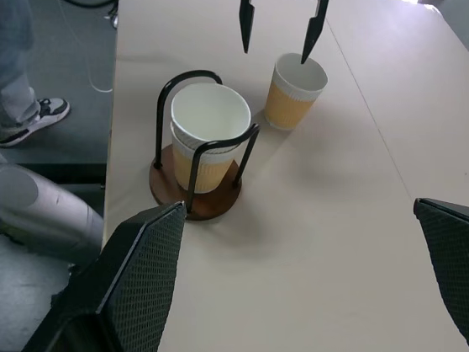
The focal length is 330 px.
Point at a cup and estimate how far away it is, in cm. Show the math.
Pixel: (281, 106)
Edge pixels: (269, 121), (310, 59)
Size in pixels = sqrt((310 - 269)**2 + (121 - 59)**2) = 74 px
Real size ~ 9.7 cm
Depth = focal length * real size / size in pixels = 330 * 9.7 / 74 = 43.3 cm
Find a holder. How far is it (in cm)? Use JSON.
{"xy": [215, 202], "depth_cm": 35.8}
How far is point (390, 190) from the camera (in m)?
0.455
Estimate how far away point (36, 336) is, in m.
0.054
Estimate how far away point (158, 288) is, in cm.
7.9
